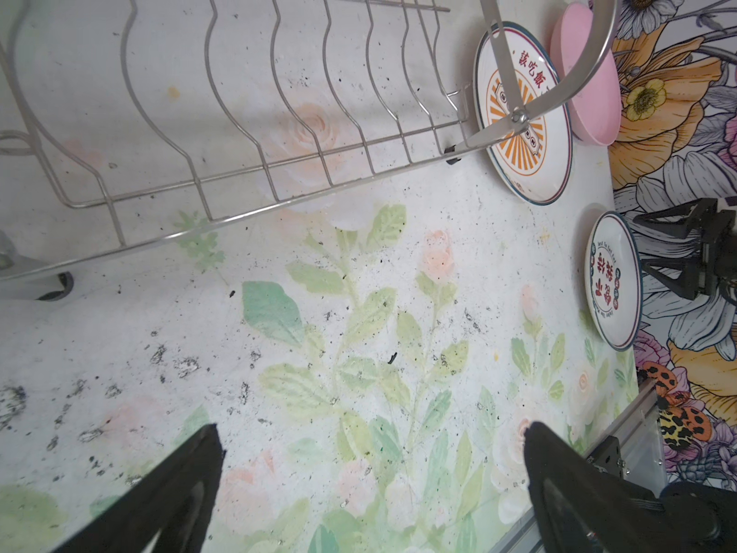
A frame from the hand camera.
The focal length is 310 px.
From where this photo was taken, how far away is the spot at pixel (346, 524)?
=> 23.2 centimeters.
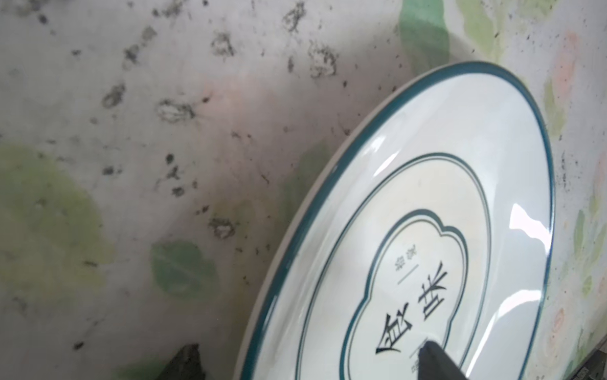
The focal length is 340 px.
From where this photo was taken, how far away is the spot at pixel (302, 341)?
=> 11.4 centimeters.
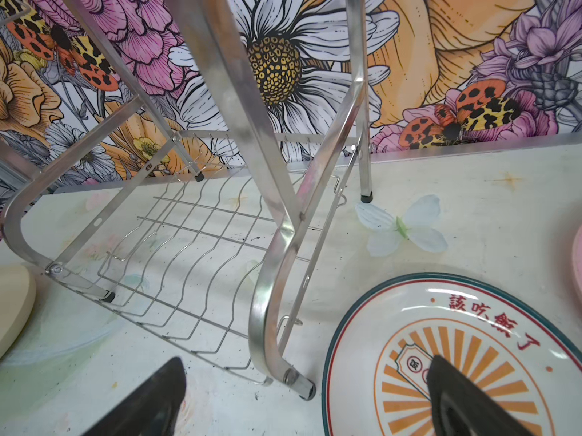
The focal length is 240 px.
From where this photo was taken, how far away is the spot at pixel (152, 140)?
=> 48.1 centimeters.
